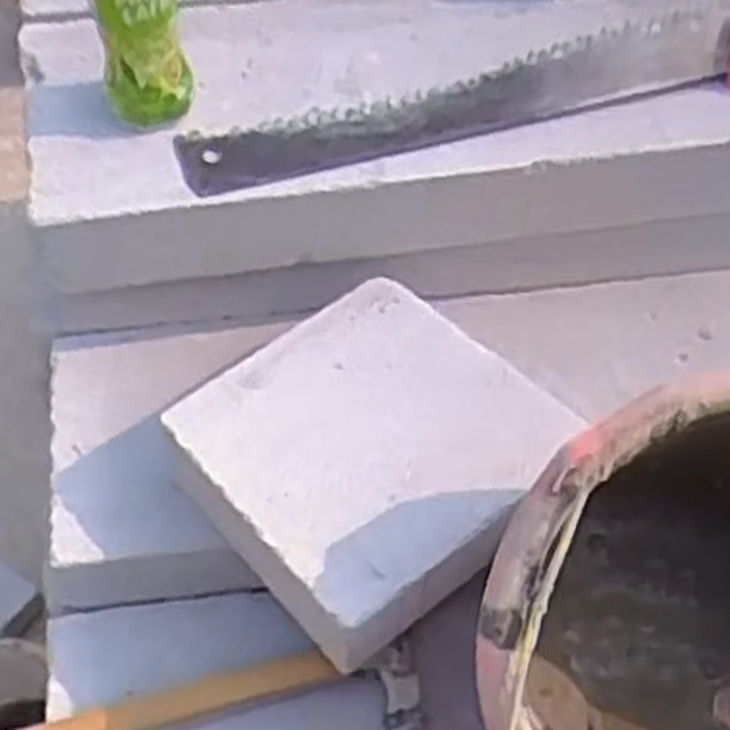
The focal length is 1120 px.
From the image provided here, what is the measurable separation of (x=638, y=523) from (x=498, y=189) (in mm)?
255

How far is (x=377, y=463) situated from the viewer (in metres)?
0.72

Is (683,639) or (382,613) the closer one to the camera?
(382,613)

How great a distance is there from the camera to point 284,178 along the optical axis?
29.91 inches

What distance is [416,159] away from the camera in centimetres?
77.3

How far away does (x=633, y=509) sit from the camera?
769 millimetres

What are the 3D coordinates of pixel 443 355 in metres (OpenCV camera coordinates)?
(0.054, -0.006, 0.778)

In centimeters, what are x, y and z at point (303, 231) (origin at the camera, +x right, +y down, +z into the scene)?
(-4.3, -9.3, 79.3)

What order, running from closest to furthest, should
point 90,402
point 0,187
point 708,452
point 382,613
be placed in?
1. point 382,613
2. point 708,452
3. point 90,402
4. point 0,187

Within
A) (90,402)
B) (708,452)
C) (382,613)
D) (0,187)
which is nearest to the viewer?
(382,613)

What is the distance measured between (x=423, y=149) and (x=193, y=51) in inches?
7.76

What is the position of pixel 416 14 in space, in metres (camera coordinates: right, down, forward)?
(0.040, -0.268, 0.885)

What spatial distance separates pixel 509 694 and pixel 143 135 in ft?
1.47

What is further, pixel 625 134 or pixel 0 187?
pixel 0 187

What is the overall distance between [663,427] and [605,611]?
202 mm

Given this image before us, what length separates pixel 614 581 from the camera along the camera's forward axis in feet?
2.53

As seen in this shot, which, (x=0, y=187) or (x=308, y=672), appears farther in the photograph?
(x=0, y=187)

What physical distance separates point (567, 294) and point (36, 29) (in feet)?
1.47

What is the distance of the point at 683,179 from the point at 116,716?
553 mm

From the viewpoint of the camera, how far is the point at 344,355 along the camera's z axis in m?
0.78

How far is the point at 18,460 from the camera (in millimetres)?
1685

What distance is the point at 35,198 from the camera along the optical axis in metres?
0.75

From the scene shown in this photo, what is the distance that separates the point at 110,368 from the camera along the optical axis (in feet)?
2.91
